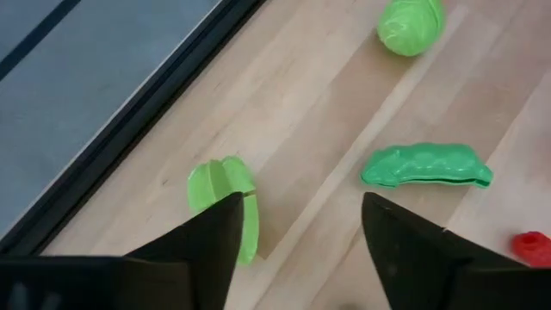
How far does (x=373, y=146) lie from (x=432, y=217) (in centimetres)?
7.1

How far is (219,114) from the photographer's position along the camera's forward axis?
242 mm

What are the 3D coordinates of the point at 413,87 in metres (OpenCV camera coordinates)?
(0.117, -0.061, 0.240)

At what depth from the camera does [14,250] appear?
0.210 metres

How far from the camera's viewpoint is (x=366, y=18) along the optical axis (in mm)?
257

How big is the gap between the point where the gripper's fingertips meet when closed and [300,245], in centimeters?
11.6

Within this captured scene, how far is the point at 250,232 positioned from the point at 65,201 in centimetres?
15.2

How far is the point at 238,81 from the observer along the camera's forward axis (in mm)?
248

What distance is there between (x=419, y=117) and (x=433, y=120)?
1.2 cm

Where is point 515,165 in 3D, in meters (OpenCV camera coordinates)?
(0.191, 0.006, 0.222)

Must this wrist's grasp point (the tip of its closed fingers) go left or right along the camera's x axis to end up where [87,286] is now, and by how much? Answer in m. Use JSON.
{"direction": "left", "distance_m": 0.035}

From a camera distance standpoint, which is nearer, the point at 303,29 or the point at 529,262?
the point at 529,262

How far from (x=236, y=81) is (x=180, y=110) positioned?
55 millimetres

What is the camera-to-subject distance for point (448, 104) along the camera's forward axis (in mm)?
235

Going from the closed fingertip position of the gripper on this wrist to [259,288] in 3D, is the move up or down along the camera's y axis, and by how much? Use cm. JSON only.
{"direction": "down", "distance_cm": 7.9}

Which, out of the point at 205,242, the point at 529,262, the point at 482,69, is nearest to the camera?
the point at 205,242

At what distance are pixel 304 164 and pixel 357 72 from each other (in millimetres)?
96

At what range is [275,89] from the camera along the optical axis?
0.245 m

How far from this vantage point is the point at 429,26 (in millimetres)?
214

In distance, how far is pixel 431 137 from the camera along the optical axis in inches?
9.04

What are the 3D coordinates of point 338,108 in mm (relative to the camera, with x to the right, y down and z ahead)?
(52, -43, 239)

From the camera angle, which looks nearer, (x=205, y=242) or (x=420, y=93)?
(x=205, y=242)

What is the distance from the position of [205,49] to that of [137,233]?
16.3 cm

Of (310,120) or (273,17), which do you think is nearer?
(310,120)

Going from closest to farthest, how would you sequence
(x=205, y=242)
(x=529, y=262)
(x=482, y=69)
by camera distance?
(x=205, y=242)
(x=529, y=262)
(x=482, y=69)

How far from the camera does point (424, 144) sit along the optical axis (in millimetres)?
206

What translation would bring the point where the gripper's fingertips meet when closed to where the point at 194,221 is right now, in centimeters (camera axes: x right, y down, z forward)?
(-3.4, -0.1, -3.2)
